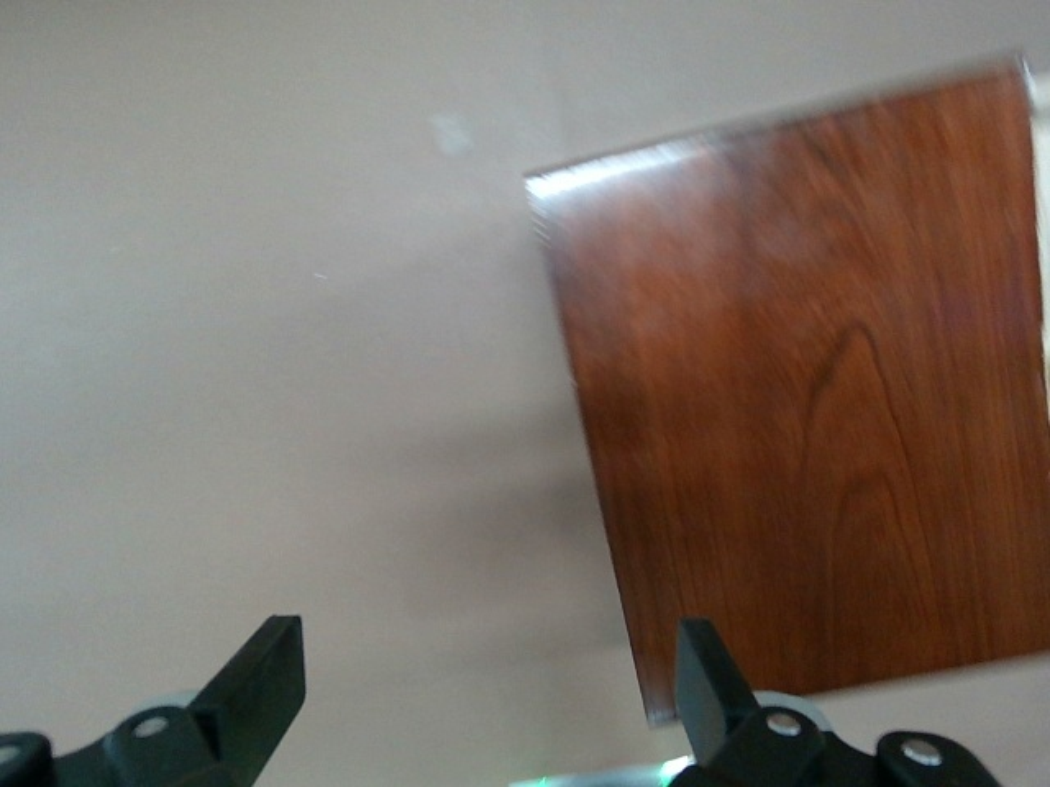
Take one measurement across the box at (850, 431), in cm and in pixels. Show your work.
Actual span ≈ 33.4 cm
Opposite edges: (779, 122), (906, 676)
Span in the image = √((906 - 779)² + (676 - 122)²) = 568 px
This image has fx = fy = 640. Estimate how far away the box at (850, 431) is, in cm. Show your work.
Distance = focal length × actual span / span in the image = 640 × 33.4 / 568 = 37.6 cm
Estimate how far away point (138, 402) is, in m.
0.58
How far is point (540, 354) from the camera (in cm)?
56.3
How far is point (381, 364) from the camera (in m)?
0.57
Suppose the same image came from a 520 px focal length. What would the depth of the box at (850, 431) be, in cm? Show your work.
Distance = focal length × actual span / span in the image = 520 × 33.4 / 568 = 30.6 cm
